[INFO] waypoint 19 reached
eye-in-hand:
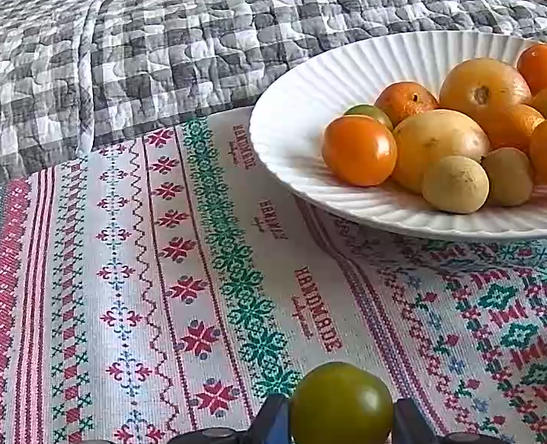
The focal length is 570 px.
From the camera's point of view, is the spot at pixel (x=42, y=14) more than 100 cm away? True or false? false
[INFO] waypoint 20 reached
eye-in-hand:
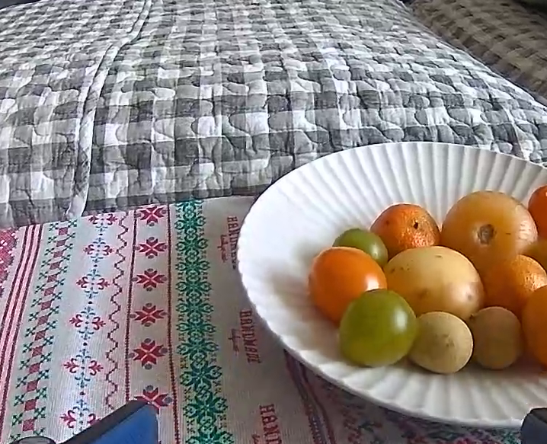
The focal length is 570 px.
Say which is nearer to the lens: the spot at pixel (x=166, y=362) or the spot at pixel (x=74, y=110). spot at pixel (x=166, y=362)
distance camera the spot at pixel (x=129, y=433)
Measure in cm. 12.5
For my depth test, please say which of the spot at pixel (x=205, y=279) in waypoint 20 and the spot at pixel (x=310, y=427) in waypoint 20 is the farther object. spot at pixel (x=205, y=279) in waypoint 20
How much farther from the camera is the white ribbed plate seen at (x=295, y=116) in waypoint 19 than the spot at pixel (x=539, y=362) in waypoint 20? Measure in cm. 9.3
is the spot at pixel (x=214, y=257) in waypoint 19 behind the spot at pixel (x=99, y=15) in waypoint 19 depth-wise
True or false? false
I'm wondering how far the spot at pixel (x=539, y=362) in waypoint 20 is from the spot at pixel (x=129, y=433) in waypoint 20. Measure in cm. 16.8
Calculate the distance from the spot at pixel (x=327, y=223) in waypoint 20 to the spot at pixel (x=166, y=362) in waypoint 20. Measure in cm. 11.5
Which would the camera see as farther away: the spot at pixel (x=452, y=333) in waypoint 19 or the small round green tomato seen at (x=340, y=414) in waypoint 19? spot at pixel (x=452, y=333) in waypoint 19
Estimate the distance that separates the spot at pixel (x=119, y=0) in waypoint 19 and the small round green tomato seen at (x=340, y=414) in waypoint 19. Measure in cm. 45.9
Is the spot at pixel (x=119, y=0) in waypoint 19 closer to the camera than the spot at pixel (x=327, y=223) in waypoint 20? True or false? false
